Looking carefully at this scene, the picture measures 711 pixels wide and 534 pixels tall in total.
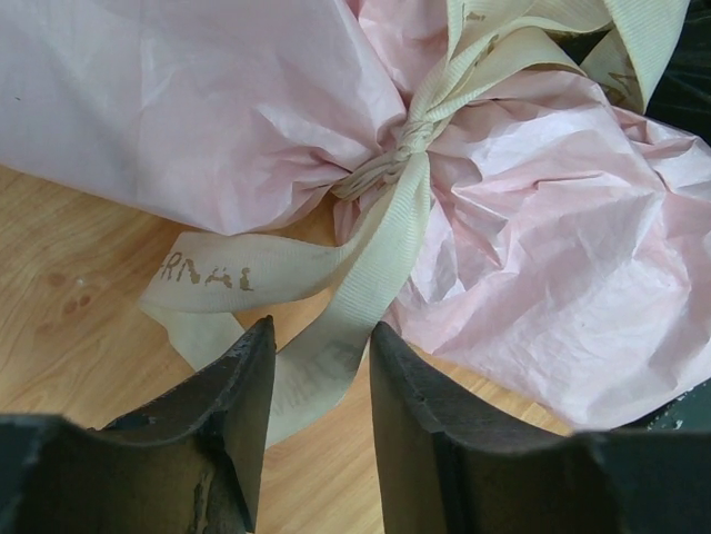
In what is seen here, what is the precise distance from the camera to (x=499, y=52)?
0.121 metres

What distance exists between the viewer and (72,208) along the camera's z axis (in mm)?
151

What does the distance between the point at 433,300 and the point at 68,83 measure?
0.111 meters

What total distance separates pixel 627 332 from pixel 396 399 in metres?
0.129

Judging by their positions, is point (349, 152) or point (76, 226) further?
point (76, 226)

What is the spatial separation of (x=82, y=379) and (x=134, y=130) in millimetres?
107

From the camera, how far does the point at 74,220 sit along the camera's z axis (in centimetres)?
15.2

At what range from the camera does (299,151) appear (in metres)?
0.126

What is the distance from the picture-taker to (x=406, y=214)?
125mm

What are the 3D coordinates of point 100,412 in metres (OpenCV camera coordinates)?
(-0.096, 0.055, 0.175)

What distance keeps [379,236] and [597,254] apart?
0.285 feet

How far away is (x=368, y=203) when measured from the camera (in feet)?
0.450

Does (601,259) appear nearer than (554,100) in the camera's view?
No

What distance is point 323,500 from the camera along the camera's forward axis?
0.229m

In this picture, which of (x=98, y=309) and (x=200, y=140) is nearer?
(x=200, y=140)

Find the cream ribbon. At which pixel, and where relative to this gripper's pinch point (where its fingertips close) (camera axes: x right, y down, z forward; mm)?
(399, 211), offset (22, -33, -25)

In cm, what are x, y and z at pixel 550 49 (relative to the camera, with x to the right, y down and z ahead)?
(5.0, -5.5, 12.5)

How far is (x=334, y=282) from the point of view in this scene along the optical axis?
12.9cm
